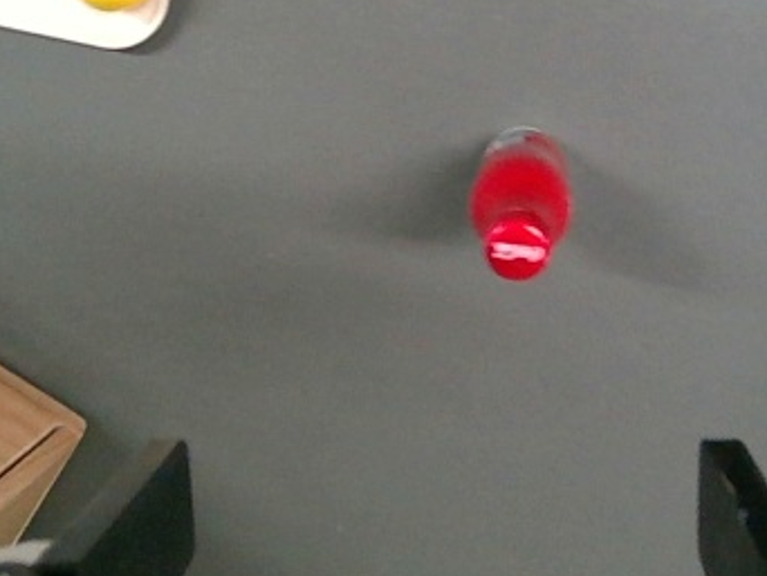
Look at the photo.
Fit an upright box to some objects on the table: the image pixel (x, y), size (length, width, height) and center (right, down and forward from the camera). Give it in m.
1. red bottle: [521, 198], [0.046, 0.045, 0.186], [0.073, -0.056, 0.452] m

